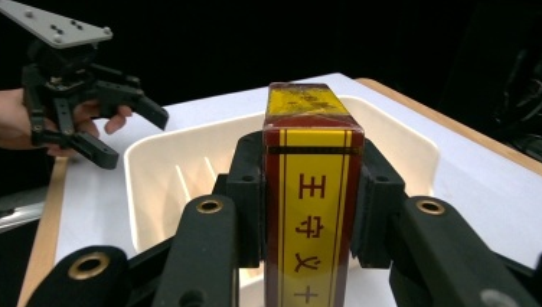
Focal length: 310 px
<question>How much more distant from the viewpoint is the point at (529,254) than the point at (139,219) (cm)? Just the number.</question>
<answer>6.7</answer>
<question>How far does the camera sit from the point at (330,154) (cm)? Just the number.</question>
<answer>7.8</answer>
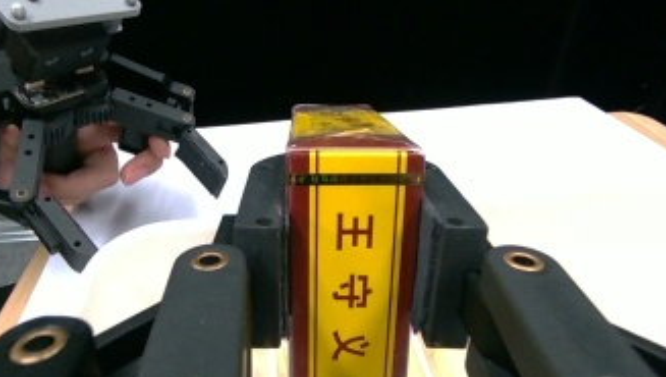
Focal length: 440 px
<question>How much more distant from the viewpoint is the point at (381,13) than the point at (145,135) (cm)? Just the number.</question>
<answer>76.6</answer>
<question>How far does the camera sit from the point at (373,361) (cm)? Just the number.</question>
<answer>9.1</answer>
